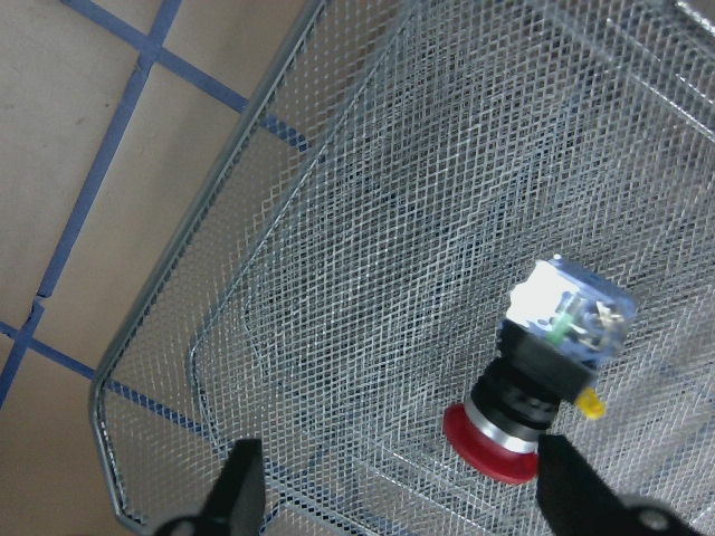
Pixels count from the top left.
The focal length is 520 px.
estimated 3D distance, point (644, 509) to point (125, 210) = 34.1 cm.
point (125, 210) or point (160, 506) farther away = Point (125, 210).
depth at point (482, 231) = 26.7 cm.
